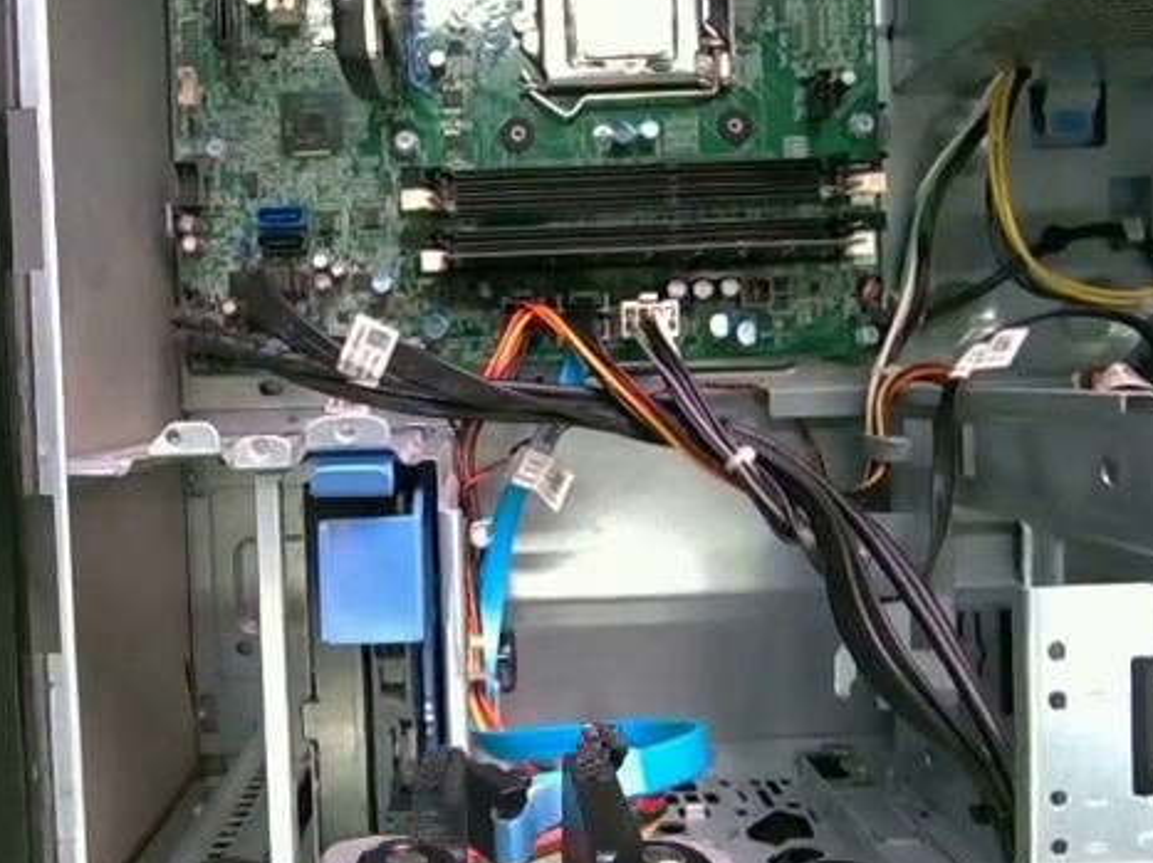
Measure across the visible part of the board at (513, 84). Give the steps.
Real size ≈ 24.2 cm
Endpoints: (176, 84), (877, 84)
Size in pixels = 877 - 176 = 701 px
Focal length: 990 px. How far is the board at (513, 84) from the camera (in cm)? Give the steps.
Distance from the camera = focal length × real size / size in pixels = 990 × 24.2 / 701 = 34.2 cm
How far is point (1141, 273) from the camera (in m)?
0.342
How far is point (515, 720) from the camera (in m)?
0.363
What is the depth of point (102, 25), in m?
0.280
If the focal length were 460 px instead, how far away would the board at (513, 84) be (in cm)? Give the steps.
Distance from the camera = focal length × real size / size in pixels = 460 × 24.2 / 701 = 15.9 cm
